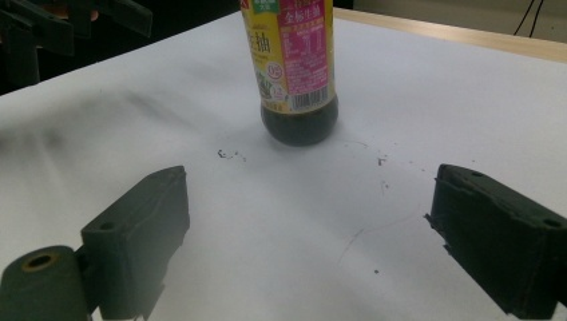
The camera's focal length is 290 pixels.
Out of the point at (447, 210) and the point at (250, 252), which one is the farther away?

The point at (250, 252)

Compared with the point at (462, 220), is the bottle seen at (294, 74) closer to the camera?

Nope

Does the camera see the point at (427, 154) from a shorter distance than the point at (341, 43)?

Yep

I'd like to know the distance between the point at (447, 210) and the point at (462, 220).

Around 0.6 cm

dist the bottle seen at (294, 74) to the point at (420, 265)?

Around 13.8 cm

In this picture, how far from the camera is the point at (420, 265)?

Around 15.5 cm

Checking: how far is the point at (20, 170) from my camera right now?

Around 27.7 cm

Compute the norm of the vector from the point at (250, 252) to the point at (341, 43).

Around 31.6 cm

